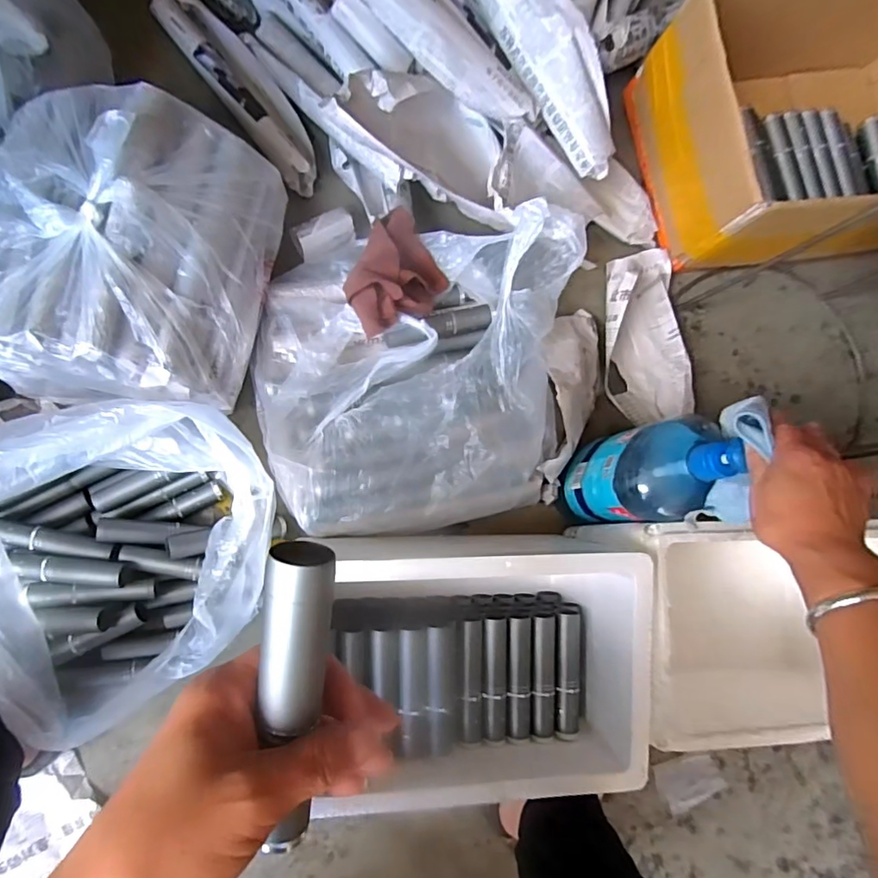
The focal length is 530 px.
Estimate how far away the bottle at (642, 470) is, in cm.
55.8
